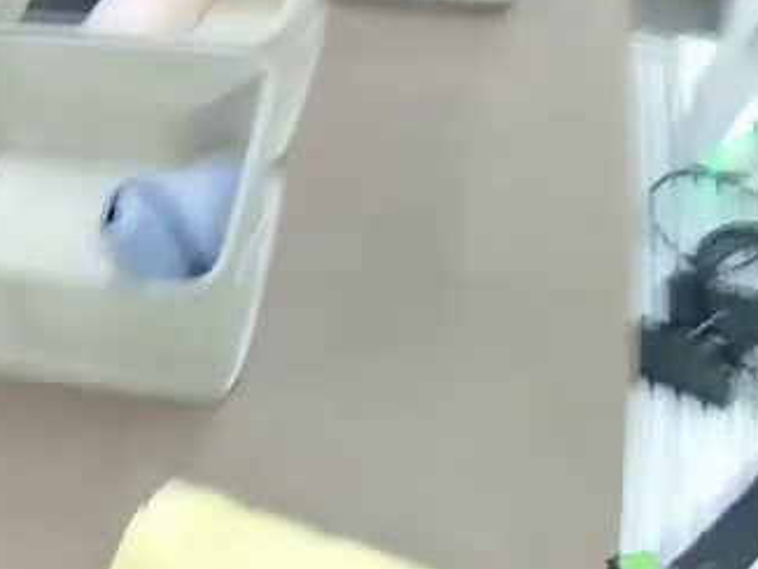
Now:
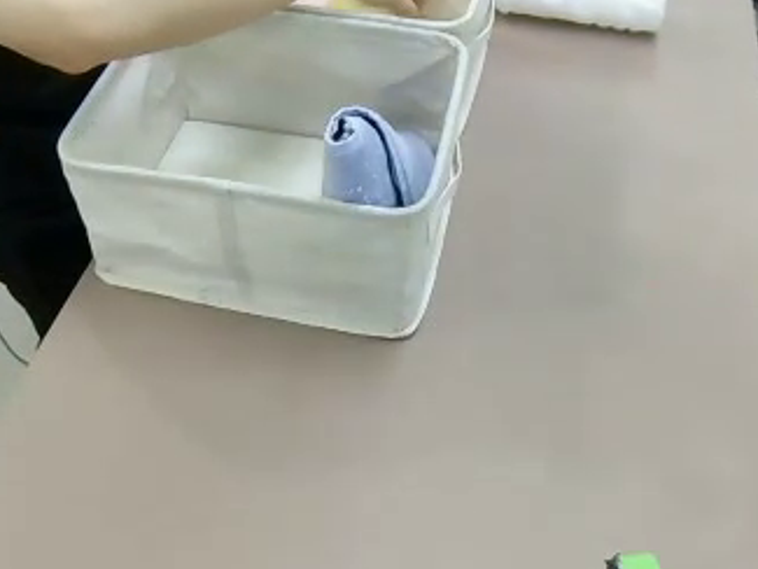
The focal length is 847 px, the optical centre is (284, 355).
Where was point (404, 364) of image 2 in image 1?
[226, 423]
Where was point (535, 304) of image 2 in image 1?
[365, 341]
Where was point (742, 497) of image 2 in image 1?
[589, 542]
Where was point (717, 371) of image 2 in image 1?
[564, 403]
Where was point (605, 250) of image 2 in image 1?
[443, 271]
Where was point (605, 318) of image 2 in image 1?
[441, 351]
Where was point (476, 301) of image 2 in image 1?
[302, 343]
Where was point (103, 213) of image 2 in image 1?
out of view
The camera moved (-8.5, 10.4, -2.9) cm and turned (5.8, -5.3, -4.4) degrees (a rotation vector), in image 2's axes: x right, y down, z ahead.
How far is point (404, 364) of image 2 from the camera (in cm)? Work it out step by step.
In image 1: (226, 423)
Lens distortion: small
With the camera's turn undone = (226, 423) rotated by (-5.8, 5.3, 4.4) degrees = (296, 508)
Disparity in y = 508 - 364 = 144 px
Pixels from centre = 508 - 355 = 153 px
Depth = (focal length × move down - pixels from centre × move ahead) / disparity = (847 × 10.4 - 153 × (-2.9)) / 144 = (8808.8 - (-443.7)) / 144 = 9252.5 / 144 = 64.3 cm
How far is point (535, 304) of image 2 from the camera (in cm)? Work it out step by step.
In image 1: (365, 341)
Lens distortion: too large to triangulate
Depth ≈ 67.4 cm
